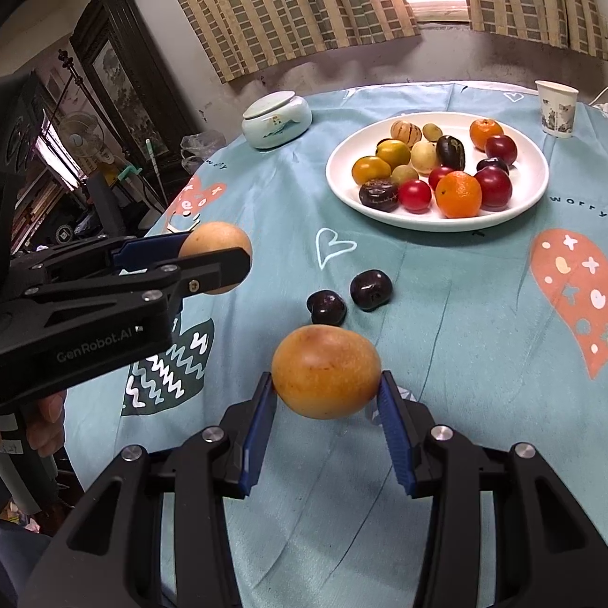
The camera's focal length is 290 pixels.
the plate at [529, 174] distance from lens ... 231 mm
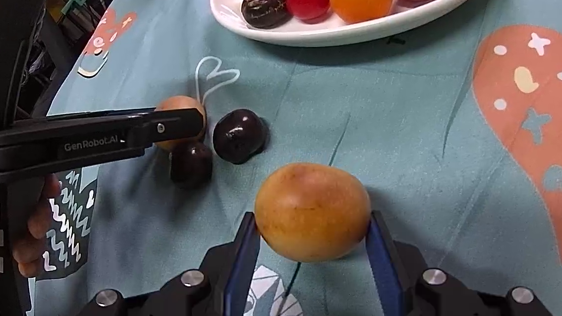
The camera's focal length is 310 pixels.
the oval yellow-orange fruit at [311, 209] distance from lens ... 98 mm
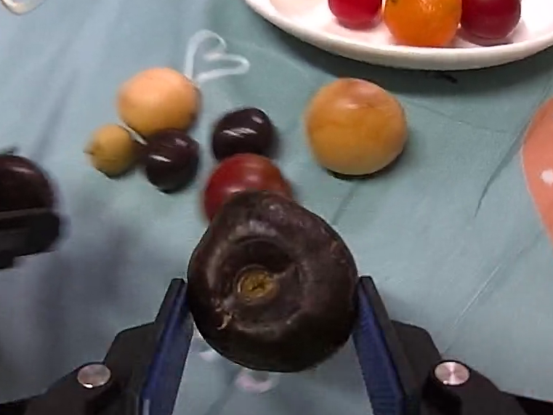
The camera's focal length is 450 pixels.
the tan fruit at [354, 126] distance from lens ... 182 mm
